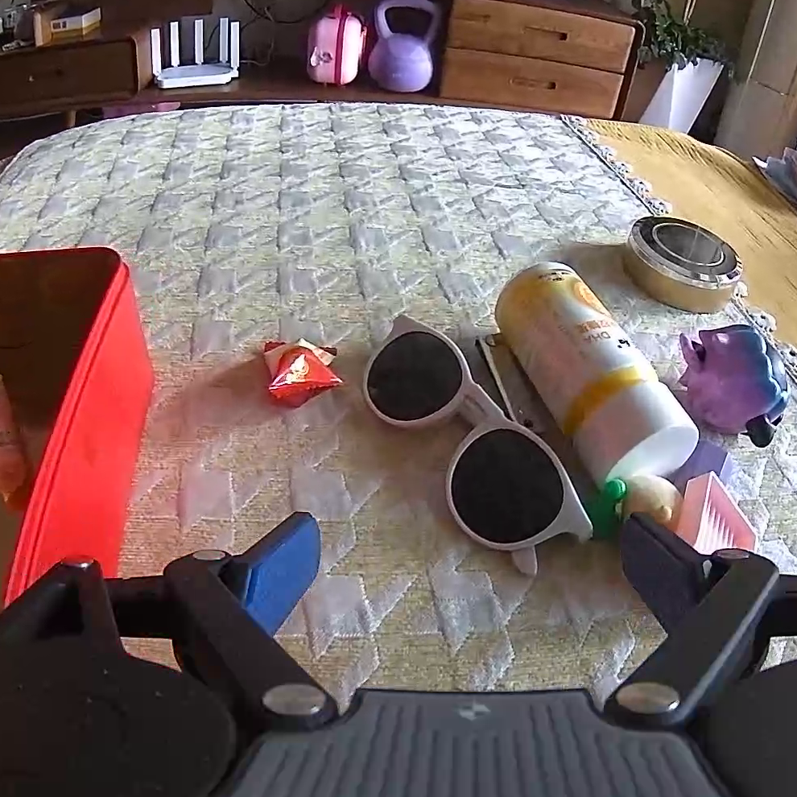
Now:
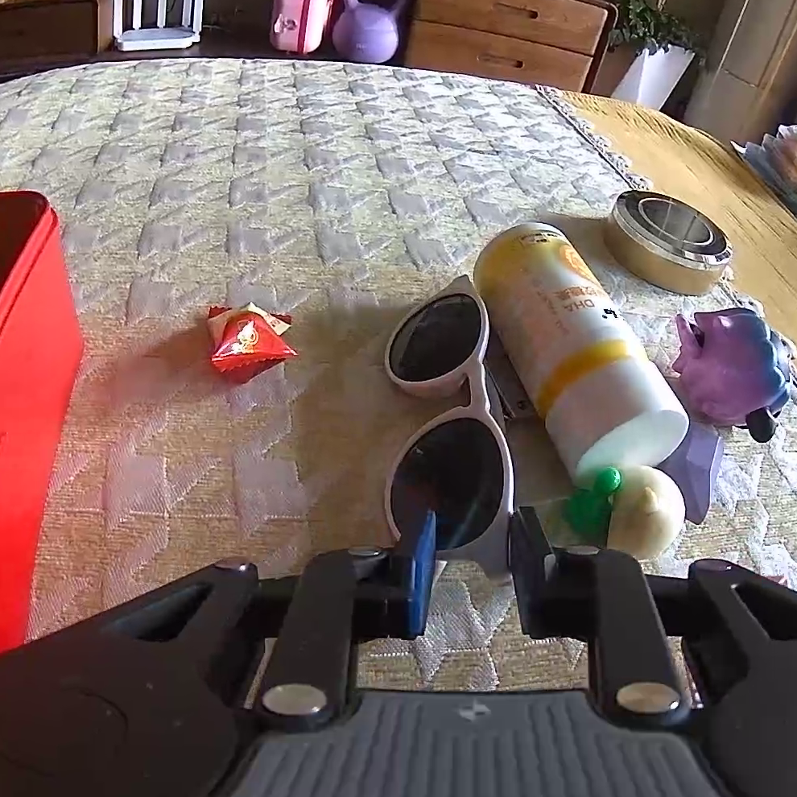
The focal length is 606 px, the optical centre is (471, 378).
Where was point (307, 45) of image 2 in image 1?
[344, 76]
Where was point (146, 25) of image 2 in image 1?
[185, 62]
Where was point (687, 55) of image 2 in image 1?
[716, 68]
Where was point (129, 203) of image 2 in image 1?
[186, 248]
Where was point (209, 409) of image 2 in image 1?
[268, 430]
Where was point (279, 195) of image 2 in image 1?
[323, 237]
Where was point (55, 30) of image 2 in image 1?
[95, 70]
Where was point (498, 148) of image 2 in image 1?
[524, 182]
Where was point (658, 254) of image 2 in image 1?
[671, 277]
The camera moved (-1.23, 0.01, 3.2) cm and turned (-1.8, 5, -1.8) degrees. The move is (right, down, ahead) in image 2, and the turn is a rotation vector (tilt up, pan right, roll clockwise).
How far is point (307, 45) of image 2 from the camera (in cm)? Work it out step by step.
Same point in image 1: (344, 76)
Lens distortion: too large to triangulate
Estimated depth ≈ 134.5 cm
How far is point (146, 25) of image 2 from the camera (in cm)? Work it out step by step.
Same point in image 1: (185, 62)
Lens distortion: too large to triangulate
Estimated depth ≈ 130.5 cm
